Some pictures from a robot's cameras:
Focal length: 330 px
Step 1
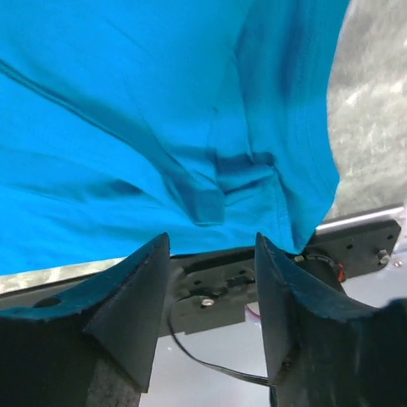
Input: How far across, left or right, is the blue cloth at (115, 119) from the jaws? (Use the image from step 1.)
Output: 5.5 cm left.
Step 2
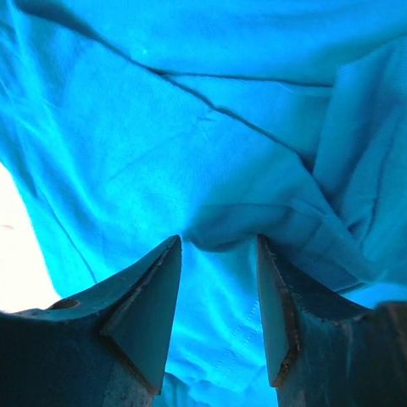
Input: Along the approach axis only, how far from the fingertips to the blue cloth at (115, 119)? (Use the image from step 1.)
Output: 7.2 cm.
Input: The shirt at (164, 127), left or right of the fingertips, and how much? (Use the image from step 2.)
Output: 2.1 cm left.
